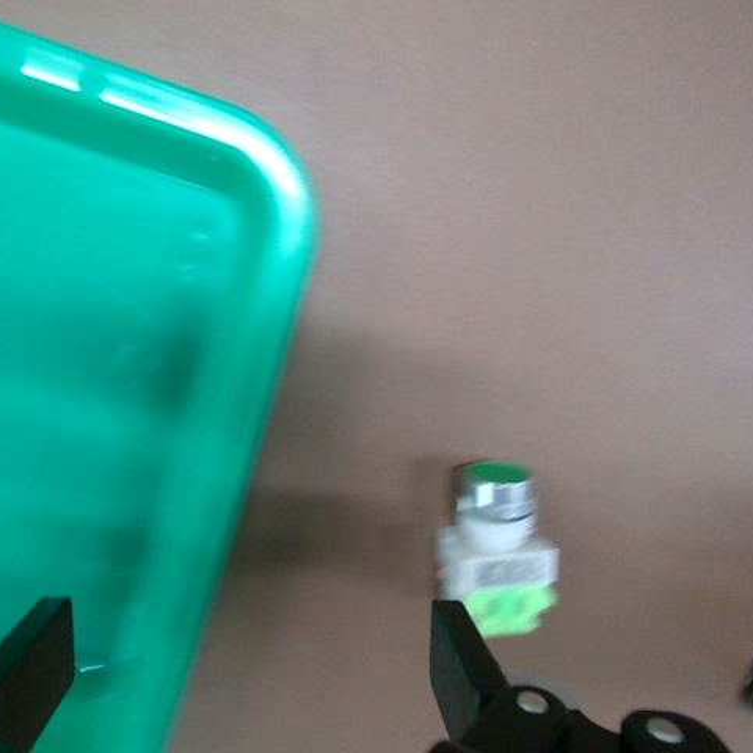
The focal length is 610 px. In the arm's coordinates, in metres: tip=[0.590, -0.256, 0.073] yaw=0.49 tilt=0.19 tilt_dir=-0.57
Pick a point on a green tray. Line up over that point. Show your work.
Green tray: at (47, 247)
Going straight down, the gripper lands at: (247, 493)
Gap right in the image ≈ -0.065 m
Gap up in the image ≈ 0.096 m
Image right, in the arm's axes = (cos(yaw), sin(yaw)) = (cos(0.49), sin(0.49)) = (0.882, 0.471)
Image up, in the arm's axes = (-sin(yaw), cos(yaw)) = (-0.471, 0.882)
Move = gap right · image right + gap up · image up = -0.065 · (0.882, 0.471) + 0.096 · (-0.471, 0.882) = (-0.103, 0.054) m
Target = tip + move = (0.590, -0.256) + (-0.103, 0.054) = (0.487, -0.202) m
Distance to move = √((-0.103)² + 0.054²) = 0.116 m
Lined up to begin with (within 0.02 m)? 0.116 ≥ 0.02, so no
